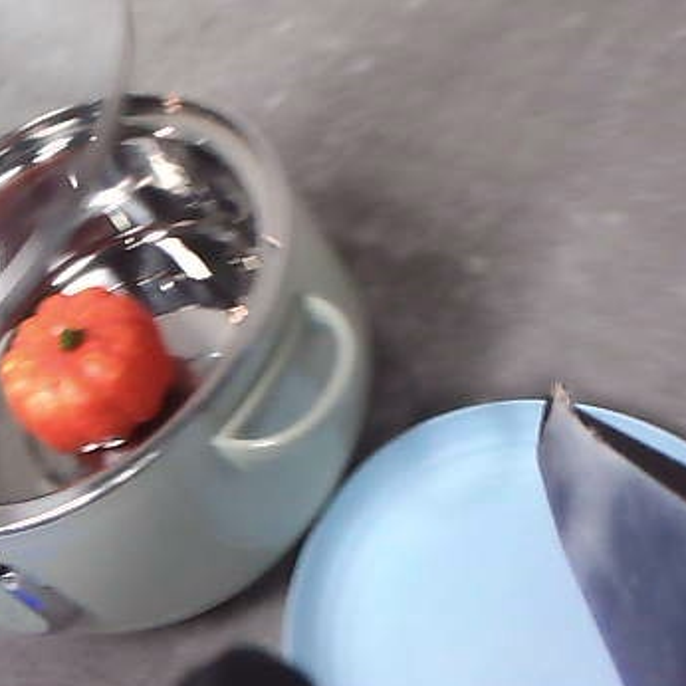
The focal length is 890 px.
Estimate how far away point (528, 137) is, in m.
0.52
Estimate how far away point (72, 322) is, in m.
0.41
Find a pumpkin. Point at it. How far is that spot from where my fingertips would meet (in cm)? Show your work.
Where the fingertips would meet: pixel (231, 419), depth ≈ 13.4 cm
Pumpkin: pixel (88, 365), depth ≈ 40.0 cm
Forward = object depth − fingertip depth = 40.0 − 13.4 = 26.6 cm
Right of the fingertips ≈ -6.4 cm
Down from the fingertips ≈ 2.7 cm
Straight-line distance = √(forward² + right² + down²) = √(26.6² + (-6.4)² + 2.7²) = 27.5 cm
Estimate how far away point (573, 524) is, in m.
0.12
